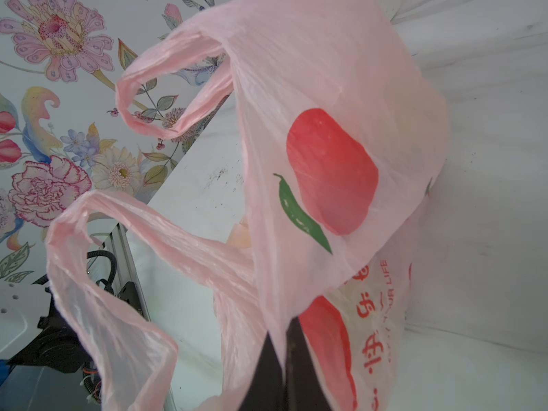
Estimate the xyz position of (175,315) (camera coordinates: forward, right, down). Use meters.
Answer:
(0.387, -0.159, 0.167)

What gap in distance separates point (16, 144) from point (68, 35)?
0.223 m

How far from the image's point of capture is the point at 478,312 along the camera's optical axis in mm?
192

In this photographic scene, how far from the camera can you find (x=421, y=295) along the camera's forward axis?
218mm

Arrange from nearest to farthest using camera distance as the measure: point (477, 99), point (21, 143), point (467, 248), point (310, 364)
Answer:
1. point (310, 364)
2. point (467, 248)
3. point (477, 99)
4. point (21, 143)

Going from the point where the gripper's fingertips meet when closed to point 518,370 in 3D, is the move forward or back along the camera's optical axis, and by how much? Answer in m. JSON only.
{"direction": "forward", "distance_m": 0.072}

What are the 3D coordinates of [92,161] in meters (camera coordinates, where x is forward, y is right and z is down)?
(0.554, -0.423, -0.096)

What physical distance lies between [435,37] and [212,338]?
1.692ft

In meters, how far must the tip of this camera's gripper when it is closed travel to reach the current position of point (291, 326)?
0.013

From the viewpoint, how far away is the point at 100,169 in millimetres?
570

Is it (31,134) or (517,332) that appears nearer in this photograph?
(517,332)

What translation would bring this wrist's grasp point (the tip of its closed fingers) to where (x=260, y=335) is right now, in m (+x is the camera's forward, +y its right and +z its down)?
(0.075, -0.014, 0.041)

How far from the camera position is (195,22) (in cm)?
11.4

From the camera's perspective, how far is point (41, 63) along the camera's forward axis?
1.442 feet

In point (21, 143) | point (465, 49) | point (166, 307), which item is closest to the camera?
point (465, 49)

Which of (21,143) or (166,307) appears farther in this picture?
(21,143)

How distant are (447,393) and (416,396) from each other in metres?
0.024

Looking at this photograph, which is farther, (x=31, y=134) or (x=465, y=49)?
(x=31, y=134)

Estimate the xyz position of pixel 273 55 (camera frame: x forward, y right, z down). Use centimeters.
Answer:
(11.4, 0.0, -7.1)

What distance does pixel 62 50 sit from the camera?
44.6 cm

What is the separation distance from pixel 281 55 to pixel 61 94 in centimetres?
57.6

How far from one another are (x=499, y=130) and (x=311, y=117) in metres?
0.250

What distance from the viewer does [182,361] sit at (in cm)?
34.4

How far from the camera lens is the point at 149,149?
2.006 feet

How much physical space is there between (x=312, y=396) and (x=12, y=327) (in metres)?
0.408

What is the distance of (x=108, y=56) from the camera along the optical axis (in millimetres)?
487

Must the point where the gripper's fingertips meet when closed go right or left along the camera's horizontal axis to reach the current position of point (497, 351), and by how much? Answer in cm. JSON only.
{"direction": "right", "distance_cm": 17.3}
